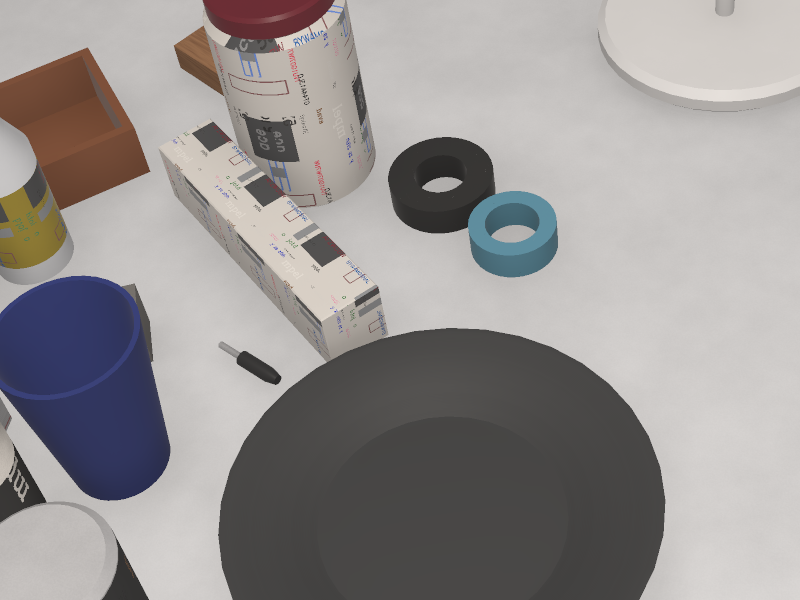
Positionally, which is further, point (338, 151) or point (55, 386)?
point (338, 151)

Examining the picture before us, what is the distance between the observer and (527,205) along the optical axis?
2.786ft

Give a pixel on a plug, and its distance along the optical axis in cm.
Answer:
[253,364], 81.1 cm

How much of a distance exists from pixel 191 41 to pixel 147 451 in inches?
13.69

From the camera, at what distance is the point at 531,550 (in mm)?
716

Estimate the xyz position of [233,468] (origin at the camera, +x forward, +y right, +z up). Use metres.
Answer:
(0.751, -0.087, -0.088)

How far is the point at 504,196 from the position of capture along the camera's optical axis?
2.810 feet

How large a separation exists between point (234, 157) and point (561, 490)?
29.3 centimetres

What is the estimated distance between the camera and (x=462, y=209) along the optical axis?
2.813 feet

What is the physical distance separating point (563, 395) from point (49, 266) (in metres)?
0.33

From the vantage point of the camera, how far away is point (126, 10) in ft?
3.46

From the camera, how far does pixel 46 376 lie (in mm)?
760

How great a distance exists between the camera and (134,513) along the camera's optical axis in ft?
2.51

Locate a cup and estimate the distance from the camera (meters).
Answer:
(71,353), 0.765 meters

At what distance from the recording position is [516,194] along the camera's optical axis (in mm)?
856

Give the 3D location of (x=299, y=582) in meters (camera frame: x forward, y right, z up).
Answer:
(0.715, -0.050, -0.140)

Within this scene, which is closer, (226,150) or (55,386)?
(55,386)

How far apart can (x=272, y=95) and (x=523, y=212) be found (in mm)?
163
